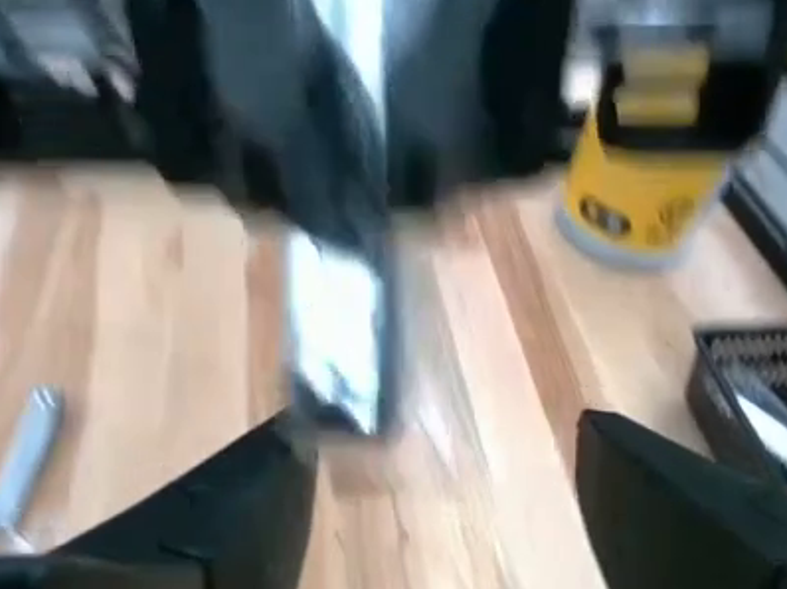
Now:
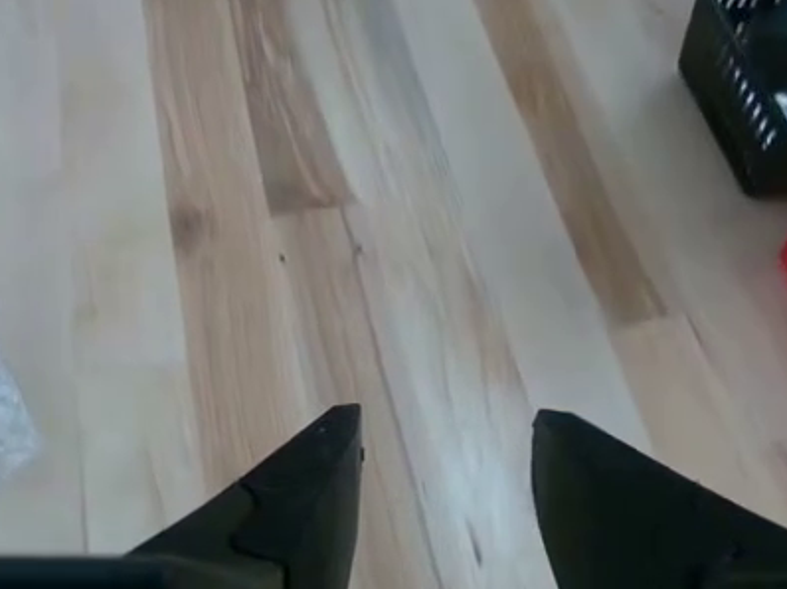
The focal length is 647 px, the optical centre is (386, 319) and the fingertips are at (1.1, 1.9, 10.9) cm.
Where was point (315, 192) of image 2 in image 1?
[373, 485]
